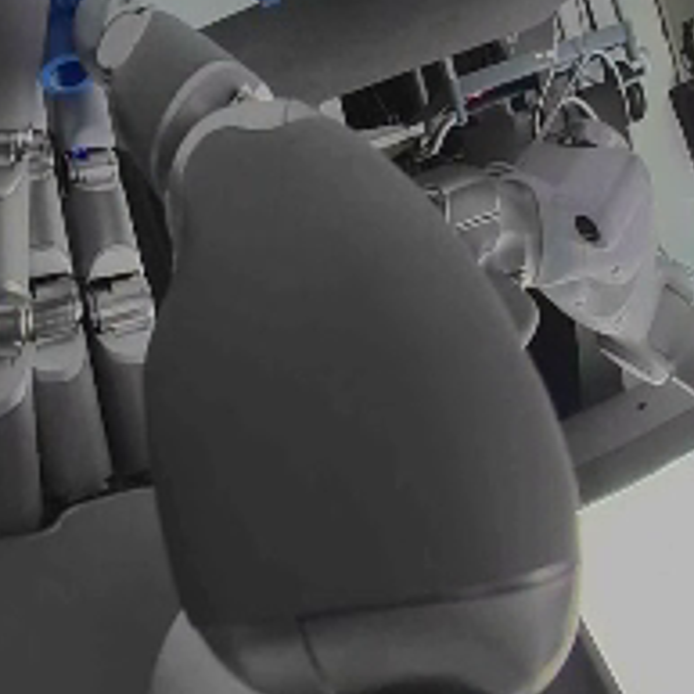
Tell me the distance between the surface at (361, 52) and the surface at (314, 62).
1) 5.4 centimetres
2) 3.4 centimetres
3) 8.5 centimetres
1)
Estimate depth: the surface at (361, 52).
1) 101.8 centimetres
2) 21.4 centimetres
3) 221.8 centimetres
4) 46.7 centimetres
4)
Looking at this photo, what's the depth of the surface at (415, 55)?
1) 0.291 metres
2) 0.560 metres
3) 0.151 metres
2)
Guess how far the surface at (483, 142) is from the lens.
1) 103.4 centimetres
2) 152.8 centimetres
2)
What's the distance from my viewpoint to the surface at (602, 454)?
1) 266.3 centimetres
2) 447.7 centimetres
1)
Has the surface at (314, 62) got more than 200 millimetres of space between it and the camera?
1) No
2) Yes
2)
